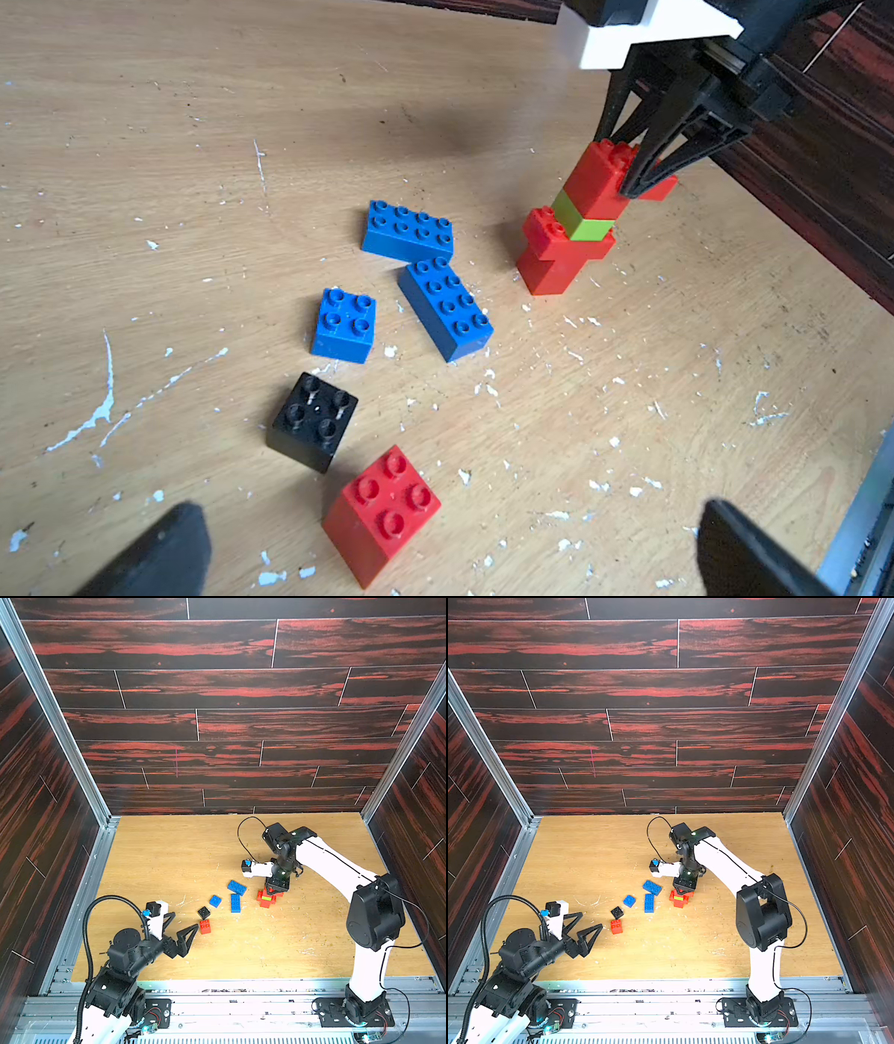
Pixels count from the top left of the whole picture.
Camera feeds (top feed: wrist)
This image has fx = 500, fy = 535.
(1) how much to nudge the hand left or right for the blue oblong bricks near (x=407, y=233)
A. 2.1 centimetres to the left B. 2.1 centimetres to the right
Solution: A.
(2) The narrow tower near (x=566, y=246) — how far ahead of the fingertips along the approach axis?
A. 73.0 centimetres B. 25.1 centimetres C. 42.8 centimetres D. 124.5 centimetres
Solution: B.
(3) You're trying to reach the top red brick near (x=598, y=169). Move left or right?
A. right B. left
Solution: A.
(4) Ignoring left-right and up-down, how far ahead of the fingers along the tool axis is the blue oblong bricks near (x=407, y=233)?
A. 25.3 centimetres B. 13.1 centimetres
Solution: A.
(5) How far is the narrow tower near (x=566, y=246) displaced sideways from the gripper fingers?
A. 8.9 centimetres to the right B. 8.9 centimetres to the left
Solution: A.
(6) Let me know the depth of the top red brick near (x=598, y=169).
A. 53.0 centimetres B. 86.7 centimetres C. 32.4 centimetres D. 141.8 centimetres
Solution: C.
